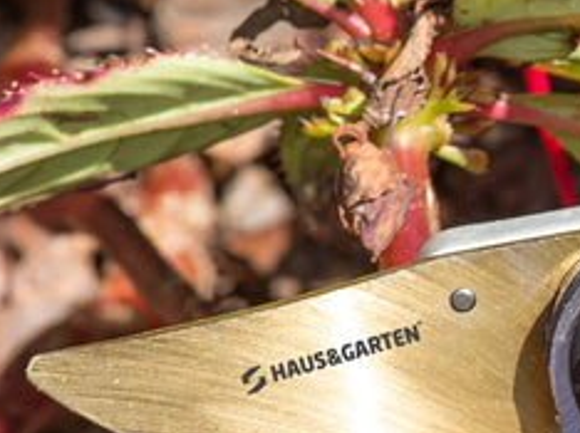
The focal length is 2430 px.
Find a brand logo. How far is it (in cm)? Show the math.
Position in the image: (328, 357)
Edges: (241, 382), (420, 330)
Apparent size = sqrt((420 - 241)^2 + (382 - 330)^2) = 186 px
Physical size ≈ 2.1 cm
Distance = focal length * physical size / apparent size = 2430 * 2.1 / 186 = 27.4 cm
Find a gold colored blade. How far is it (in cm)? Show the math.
Position in the image: (345, 372)
Edges: (38, 387), (544, 347)
Apparent size = sqrt((544 - 38)^2 + (387 - 347)^2) = 508 px
Physical size ≈ 5.8 cm
Distance = focal length * physical size / apparent size = 2430 * 5.8 / 508 = 27.7 cm
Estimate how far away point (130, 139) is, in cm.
30.0
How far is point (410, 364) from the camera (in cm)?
27.5
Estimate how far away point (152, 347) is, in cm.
27.4
